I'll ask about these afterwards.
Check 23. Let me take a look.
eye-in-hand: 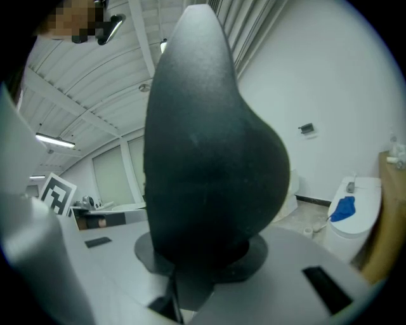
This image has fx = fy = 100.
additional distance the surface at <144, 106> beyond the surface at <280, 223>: 1.02 metres
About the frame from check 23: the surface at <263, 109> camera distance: 1.33 metres
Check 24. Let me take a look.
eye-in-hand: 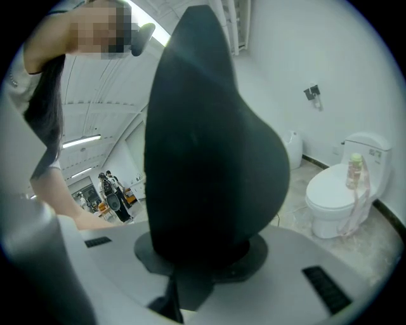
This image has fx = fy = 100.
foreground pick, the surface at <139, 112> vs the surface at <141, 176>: The surface at <139, 112>
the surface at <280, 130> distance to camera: 1.58 metres
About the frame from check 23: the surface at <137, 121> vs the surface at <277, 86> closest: The surface at <277, 86>
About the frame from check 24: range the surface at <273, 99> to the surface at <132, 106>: 3.47 metres
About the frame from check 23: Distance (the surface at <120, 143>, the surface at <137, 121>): 0.94 metres
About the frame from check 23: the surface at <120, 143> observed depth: 2.43 metres
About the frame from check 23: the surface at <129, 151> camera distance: 2.58 metres
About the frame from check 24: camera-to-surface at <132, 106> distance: 2.10 metres
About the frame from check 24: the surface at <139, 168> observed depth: 3.32 metres
